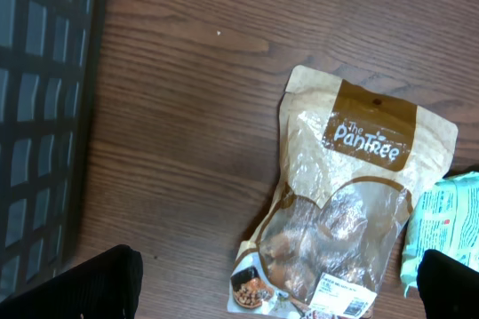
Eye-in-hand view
If the gripper shifted slightly left, as seen from its camera, would its distance to the white label at (343, 299) become smaller or larger?
=> Larger
Which way should the white label at (343, 299) slide to get closer to the centre of the photo, left or right?
=> Left
If the camera panned right, would the teal packet at (451, 219)'s distance from the centre of the view grow?
=> No
If the teal packet at (451, 219) is the target, is a rightward correction in the camera view the wrong move?
=> No
